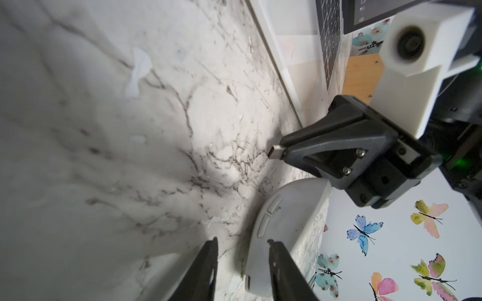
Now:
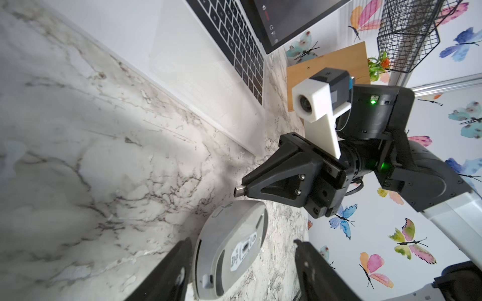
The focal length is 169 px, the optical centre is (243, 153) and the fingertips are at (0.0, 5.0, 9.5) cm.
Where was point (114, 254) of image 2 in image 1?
[197, 213]
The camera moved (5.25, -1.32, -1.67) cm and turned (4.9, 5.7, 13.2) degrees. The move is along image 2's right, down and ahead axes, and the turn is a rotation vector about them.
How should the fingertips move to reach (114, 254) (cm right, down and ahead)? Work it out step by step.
In image 1: (197, 213)
Lens distortion: small
Corrected for the turn = (197, 213) rotated by (-4.9, -5.7, -13.2) degrees = (194, 243)
Disparity in x = 194 - 114 = 80 px
Pixels from centre = 194 - 243 = -49 px
Depth = (focal length * move right - pixels from centre * move ahead) / disparity = (169 * 5.25 - (-49) * (-1.67)) / 80 = (887.25 - 81.83) / 80 = 805.42 / 80 = 10.1 cm
Right of the camera ~ -7.7 cm
Down from the camera ~ 5.6 cm
Offset = (right, down, depth) - fingertips = (-7.7, 5.6, 10.1) - (0.0, 5.0, 9.5) = (-7.7, 0.6, 0.6) cm
Would the fingertips close on that exact spot? no
